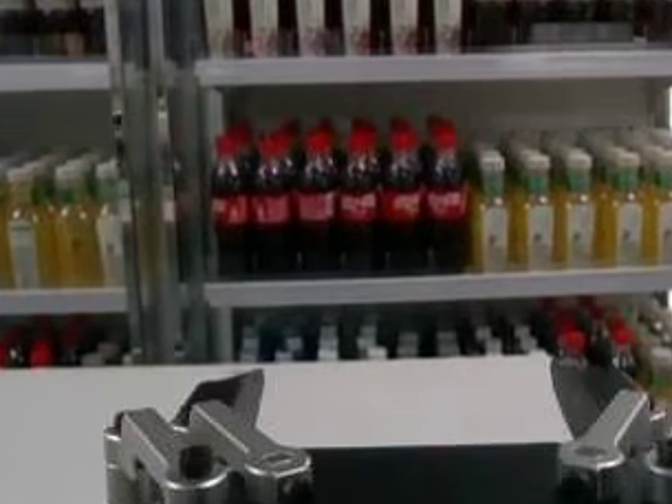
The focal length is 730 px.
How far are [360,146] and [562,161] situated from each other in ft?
1.093

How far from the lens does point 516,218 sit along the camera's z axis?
117.9 cm

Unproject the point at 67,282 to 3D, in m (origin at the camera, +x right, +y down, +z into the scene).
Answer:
(-0.436, 0.049, 1.234)

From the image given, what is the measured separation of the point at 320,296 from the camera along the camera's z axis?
119.3cm

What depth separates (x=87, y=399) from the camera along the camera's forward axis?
2.048 ft

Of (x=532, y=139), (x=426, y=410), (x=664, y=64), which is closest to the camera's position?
(x=426, y=410)

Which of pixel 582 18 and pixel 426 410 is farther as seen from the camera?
pixel 582 18

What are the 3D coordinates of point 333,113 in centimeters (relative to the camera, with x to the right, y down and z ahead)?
(-0.2, -28.0, 147.1)

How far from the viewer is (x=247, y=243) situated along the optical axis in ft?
3.989

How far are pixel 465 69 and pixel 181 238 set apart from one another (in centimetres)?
52.1

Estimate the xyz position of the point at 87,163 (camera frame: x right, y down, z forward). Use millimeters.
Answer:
(-413, -148, 1251)

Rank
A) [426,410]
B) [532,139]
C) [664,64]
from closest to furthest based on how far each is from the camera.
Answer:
1. [426,410]
2. [664,64]
3. [532,139]

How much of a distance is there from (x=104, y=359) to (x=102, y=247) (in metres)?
0.227

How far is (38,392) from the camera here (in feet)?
2.096

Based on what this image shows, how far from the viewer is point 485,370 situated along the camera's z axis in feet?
2.084

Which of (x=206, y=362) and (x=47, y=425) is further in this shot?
(x=206, y=362)

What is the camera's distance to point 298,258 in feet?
4.023

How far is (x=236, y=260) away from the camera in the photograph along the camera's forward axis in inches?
47.96

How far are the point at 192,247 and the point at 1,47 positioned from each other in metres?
0.445

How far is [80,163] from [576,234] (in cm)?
82.8

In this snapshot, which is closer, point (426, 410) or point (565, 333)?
point (426, 410)

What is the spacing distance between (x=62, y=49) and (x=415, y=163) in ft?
1.968

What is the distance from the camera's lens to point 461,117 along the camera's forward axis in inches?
57.89
